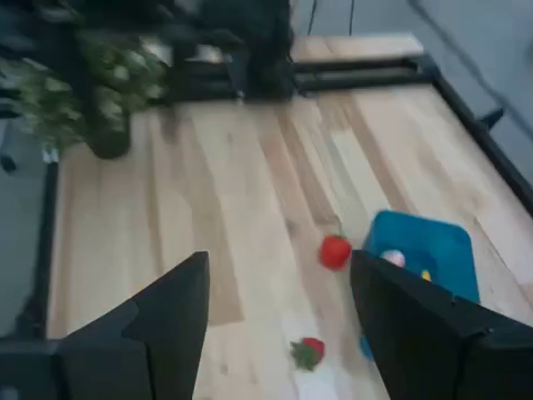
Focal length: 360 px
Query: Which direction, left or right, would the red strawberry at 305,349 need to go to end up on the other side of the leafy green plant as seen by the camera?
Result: left
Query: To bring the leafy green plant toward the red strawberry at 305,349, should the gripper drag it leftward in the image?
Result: no
